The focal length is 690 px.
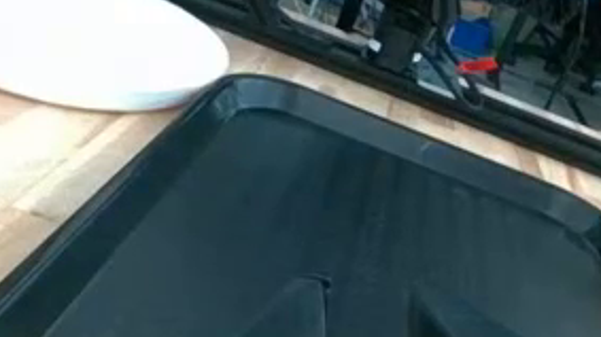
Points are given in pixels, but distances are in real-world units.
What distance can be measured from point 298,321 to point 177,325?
9.47 inches

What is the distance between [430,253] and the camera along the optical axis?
0.448 meters

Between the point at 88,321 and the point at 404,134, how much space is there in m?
0.345

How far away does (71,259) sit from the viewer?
1.013 feet

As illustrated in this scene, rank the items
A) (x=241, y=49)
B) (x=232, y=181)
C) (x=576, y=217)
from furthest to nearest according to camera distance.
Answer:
(x=241, y=49)
(x=576, y=217)
(x=232, y=181)

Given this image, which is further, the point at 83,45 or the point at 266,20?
the point at 266,20

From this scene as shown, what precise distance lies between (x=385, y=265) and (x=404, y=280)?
1.5 cm

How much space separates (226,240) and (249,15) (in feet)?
1.385

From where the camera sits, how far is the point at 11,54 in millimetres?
452

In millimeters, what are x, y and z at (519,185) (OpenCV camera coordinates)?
(179, 14, 562)

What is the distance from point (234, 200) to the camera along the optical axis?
430mm

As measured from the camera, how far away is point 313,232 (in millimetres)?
427

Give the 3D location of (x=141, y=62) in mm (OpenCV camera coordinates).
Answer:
(-132, -87, 582)

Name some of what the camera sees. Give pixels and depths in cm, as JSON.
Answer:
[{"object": "black tray", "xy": [340, 223], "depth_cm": 44.5}]

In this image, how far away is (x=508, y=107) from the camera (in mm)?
761

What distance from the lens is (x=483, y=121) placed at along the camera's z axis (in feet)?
2.422

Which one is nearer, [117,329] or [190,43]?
[117,329]

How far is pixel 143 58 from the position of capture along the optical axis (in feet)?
1.946
